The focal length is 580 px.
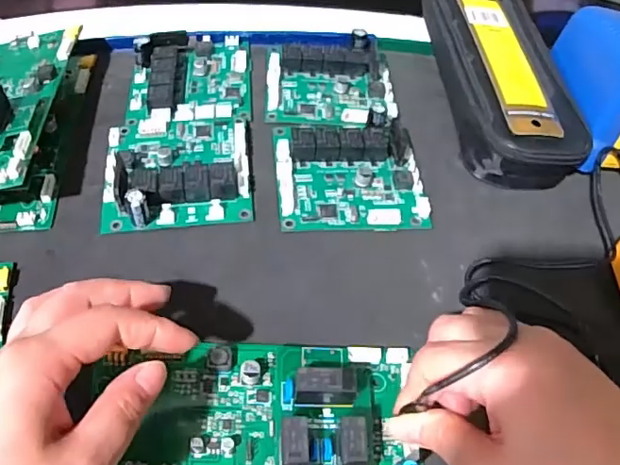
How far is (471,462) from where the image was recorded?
21.7 cm

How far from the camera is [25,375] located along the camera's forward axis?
18.6 cm

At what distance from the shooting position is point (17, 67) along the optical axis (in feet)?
1.255

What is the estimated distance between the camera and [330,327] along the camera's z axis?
31.4cm

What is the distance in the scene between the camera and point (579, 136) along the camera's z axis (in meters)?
0.376

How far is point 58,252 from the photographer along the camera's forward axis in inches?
13.12

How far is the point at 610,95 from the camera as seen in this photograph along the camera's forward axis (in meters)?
0.370

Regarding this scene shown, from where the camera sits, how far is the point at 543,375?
19.9 cm

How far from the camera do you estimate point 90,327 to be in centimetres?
21.1
